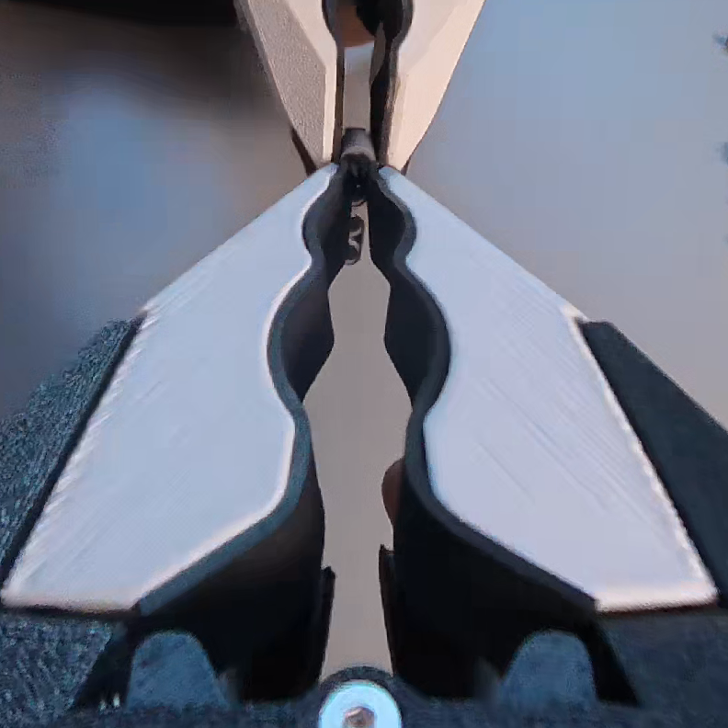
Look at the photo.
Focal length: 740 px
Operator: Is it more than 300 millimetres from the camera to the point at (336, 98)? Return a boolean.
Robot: false
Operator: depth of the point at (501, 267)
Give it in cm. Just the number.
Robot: 10.4
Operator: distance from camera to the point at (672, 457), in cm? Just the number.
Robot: 7.9
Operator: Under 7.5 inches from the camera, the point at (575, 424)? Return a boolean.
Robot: true
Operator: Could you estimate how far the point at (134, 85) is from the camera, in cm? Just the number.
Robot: 28.4
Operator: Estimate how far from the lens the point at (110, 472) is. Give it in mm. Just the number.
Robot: 77
